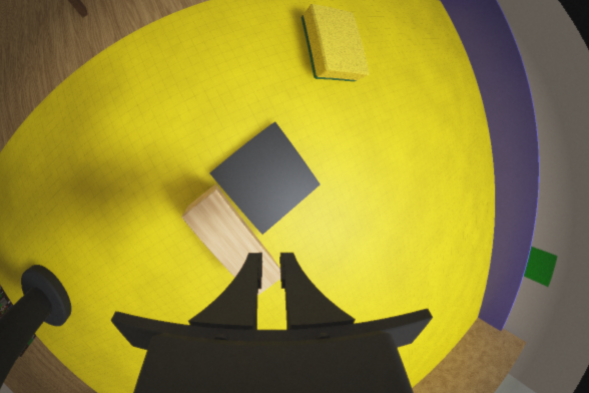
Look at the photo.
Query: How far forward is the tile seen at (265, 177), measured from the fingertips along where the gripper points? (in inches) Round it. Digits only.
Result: 4
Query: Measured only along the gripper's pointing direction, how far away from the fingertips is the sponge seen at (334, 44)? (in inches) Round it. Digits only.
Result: 6
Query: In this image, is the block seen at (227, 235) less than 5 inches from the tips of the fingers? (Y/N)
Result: Y
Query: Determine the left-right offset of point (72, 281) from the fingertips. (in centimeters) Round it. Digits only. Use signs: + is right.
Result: -25
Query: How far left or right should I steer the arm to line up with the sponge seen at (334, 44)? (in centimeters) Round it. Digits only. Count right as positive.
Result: 7
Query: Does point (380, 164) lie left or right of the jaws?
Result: right
